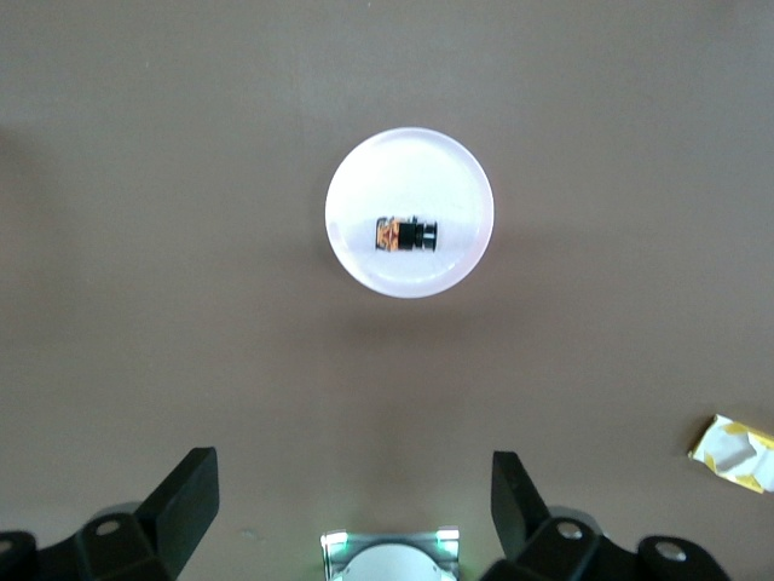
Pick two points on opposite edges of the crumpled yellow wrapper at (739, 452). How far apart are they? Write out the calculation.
Real span ≈ 7.3 cm
Edges: (728, 479), (750, 428)
Span in pixels = √((750 - 728)² + (479 - 428)²) = 56 px
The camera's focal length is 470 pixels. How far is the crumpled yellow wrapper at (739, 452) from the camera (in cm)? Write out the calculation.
Depth = focal length × real span / span in pixels = 470 × 7.3 / 56 = 61.3 cm
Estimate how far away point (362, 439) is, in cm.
61.3
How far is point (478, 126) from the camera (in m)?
0.500
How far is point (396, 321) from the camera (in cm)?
56.5
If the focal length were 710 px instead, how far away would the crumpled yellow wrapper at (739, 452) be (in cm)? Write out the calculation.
Depth = focal length × real span / span in pixels = 710 × 7.3 / 56 = 92.6 cm
